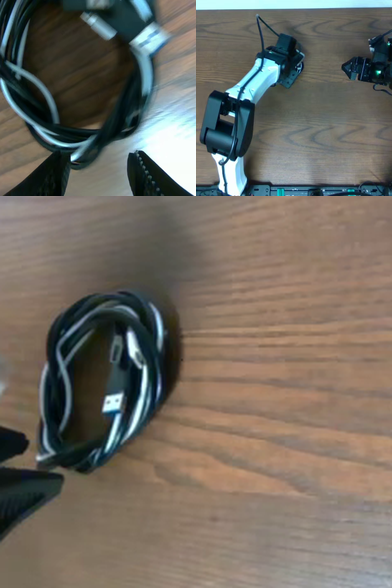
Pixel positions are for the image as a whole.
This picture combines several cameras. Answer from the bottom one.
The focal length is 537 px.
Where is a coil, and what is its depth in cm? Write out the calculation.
Location: (109, 374)
Edge pixels: (97, 469), (120, 293)
Apparent size = √((120 − 97)² + (469 − 293)²) = 177 px
Real size ≈ 11.3 cm
Depth = focal length × real size / apparent size = 537 × 11.3 / 177 = 34.3 cm
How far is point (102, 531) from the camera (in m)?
0.348
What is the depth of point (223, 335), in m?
0.308
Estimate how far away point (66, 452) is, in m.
0.353
